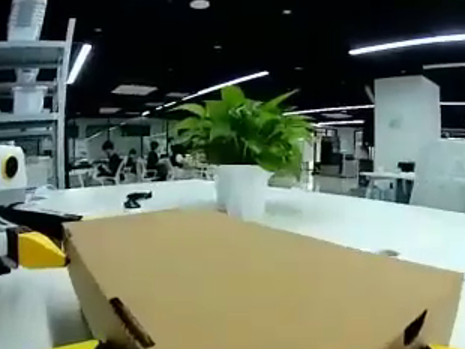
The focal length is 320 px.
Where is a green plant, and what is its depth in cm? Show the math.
Pixel: (234, 129)
Opposite edges: (237, 164), (247, 97)
Size in the image = sqrt((247 - 237)^2 + (164 - 97)^2) = 68 px
Actual size: about 17.5 cm
Distance = focal length * actual size / size in the image = 320 * 17.5 / 68 = 82.4 cm
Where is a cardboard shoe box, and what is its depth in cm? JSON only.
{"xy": [264, 343], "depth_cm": 9.0}
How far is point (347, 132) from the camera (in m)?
4.997
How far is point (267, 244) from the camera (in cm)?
20.0
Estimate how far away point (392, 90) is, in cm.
449.4
